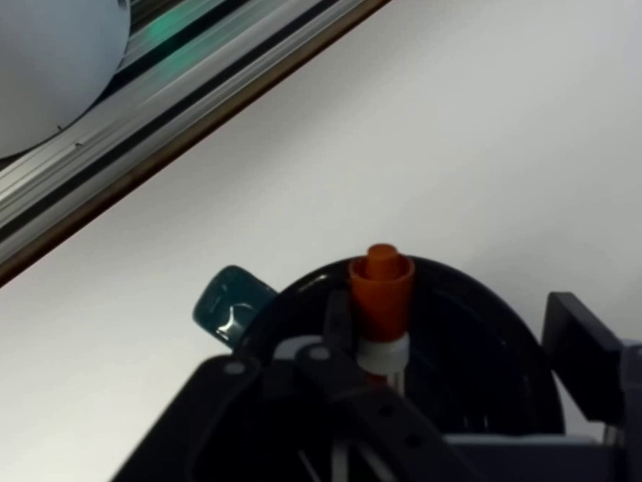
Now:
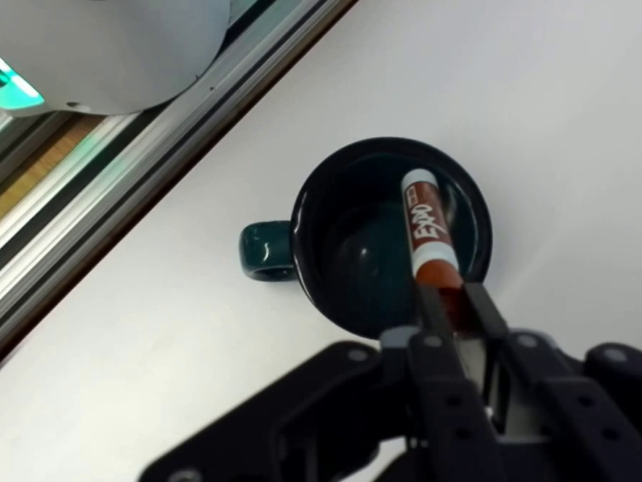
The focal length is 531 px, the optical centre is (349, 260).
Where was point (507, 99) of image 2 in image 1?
[495, 196]
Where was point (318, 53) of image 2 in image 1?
[251, 116]
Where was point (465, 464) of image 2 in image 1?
on the gripper
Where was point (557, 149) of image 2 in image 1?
[560, 271]
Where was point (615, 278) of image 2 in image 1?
hidden
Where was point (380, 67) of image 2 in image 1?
[328, 140]
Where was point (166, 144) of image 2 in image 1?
[7, 211]
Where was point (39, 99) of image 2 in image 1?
out of view
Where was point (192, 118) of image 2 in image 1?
[47, 180]
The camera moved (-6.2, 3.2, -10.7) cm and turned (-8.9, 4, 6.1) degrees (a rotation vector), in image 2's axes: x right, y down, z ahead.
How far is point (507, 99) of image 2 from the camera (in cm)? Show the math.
In image 1: (495, 196)
Lens distortion: small
Corrected for the turn = (495, 196) rotated by (8.9, -4, -6.1) degrees = (448, 98)
Disparity in x = 448 - 507 = -59 px
Pixels from centre = 448 - 349 = 99 px
Depth = (focal length × move right - pixels from centre × move ahead) / disparity = (531 × (-6.2) - 99 × (-10.7)) / (-59) = (-3292.2 - (-1059.3)) / (-59) = -2232.9 / (-59) = 37.8 cm
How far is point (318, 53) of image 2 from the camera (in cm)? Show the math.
In image 1: (251, 116)
Lens distortion: small
Corrected for the turn = (251, 116) rotated by (8.9, -4, -6.1) degrees = (185, 34)
Disparity in x = 185 - 318 = -133 px
Pixels from centre = 185 - 349 = -164 px
Depth = (focal length × move right - pixels from centre × move ahead) / disparity = (531 × (-6.2) - (-164) × (-10.7)) / (-133) = (-3292.2 - 1754.8) / (-133) = -5047 / (-133) = 37.9 cm
